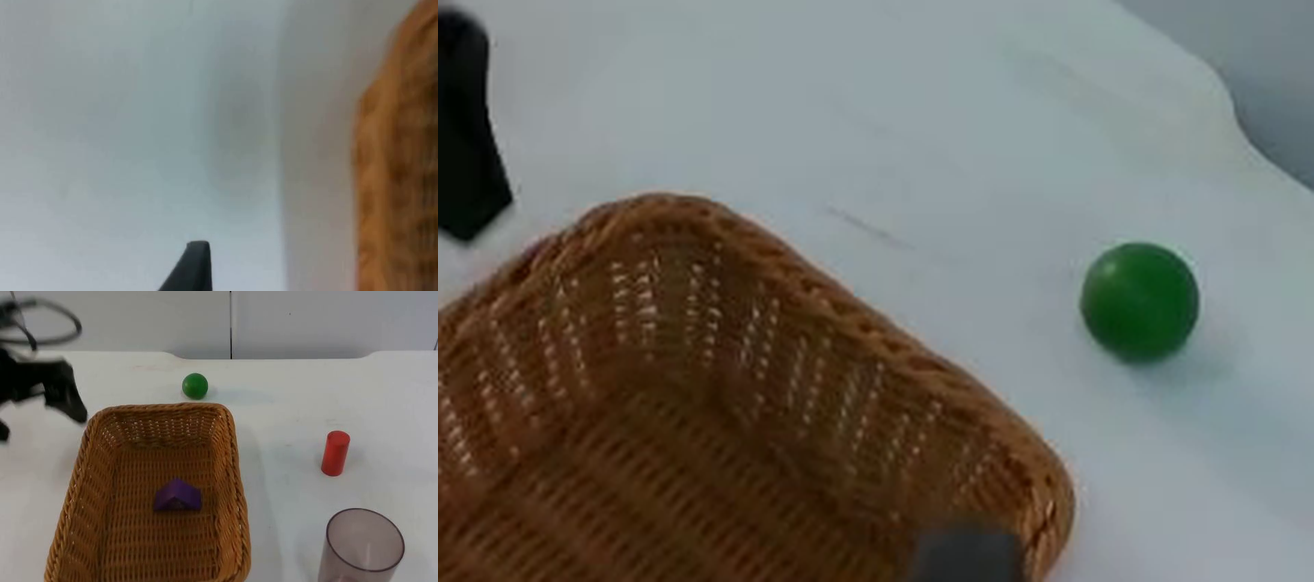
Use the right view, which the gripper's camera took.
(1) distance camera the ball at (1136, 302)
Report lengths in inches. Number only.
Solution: 26.3
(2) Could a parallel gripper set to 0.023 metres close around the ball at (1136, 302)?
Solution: No.
